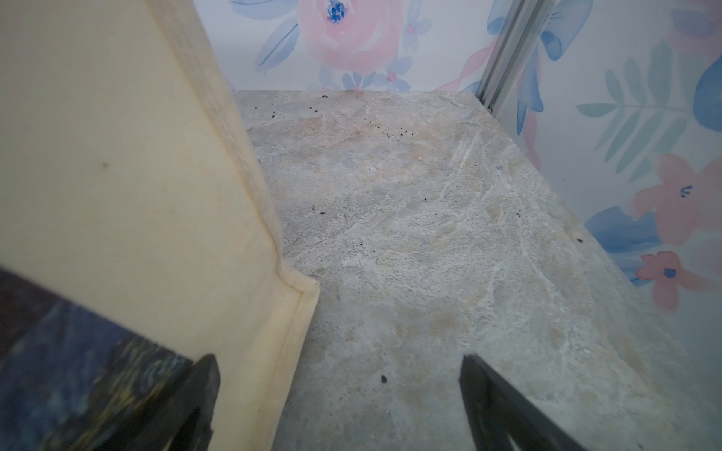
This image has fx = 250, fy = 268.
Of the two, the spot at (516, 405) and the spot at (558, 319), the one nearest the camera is the spot at (516, 405).
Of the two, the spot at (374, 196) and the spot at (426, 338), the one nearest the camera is the spot at (426, 338).
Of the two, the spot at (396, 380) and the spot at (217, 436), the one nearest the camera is the spot at (217, 436).
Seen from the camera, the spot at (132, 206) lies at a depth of 2.6 inches.
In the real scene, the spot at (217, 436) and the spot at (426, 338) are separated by 5.0 inches, point to point.
